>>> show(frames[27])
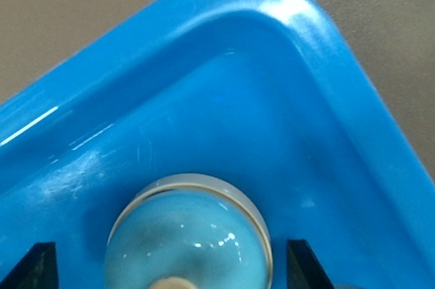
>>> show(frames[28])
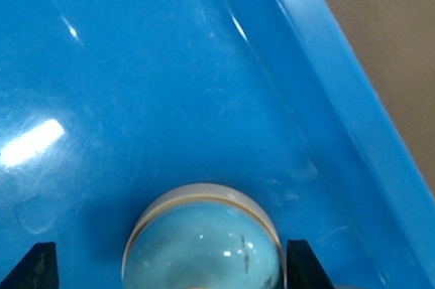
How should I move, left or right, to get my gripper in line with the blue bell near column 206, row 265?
Hmm, right.
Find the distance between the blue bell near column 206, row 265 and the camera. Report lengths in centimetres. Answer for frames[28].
Depth: 12.9 cm.
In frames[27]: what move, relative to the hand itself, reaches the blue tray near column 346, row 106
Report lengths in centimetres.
The fingertips need to go 5.8 cm to the right, 6.4 cm up and 3.4 cm back.
